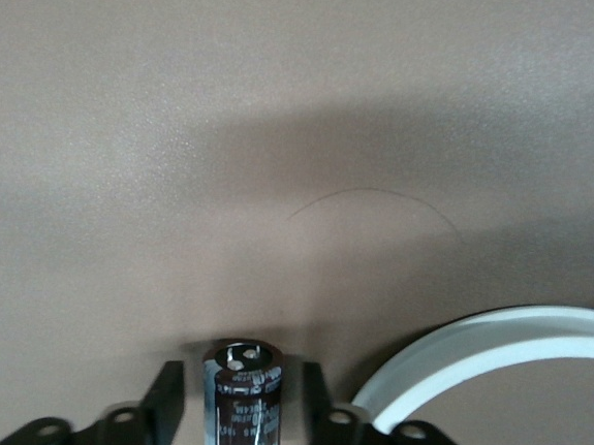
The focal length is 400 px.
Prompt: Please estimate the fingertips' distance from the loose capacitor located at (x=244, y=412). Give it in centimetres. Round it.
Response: 3

